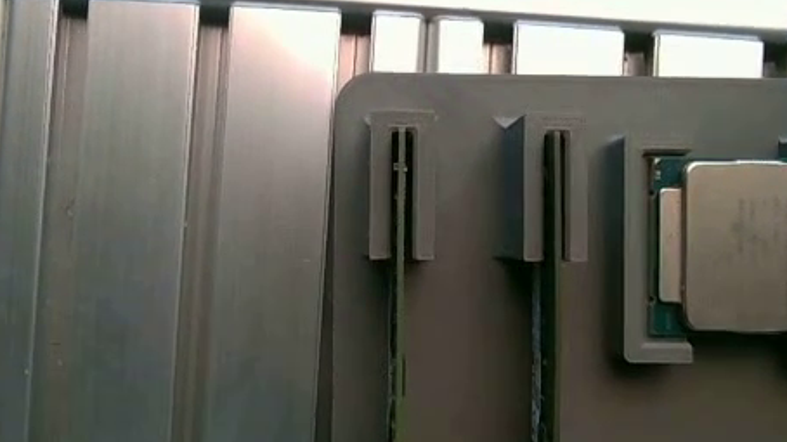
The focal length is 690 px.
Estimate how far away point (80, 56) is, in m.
0.193
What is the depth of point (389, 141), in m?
0.163
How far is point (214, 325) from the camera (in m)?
0.188
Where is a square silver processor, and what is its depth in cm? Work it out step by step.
Pixel: (756, 217)
Edges: (758, 162), (758, 331)
Size in pixels = 331 − 162 = 169 px
Actual size ≈ 4.2 cm
Distance from the camera = focal length × actual size ÷ size in pixels = 690 × 4.2 ÷ 169 = 17.1 cm
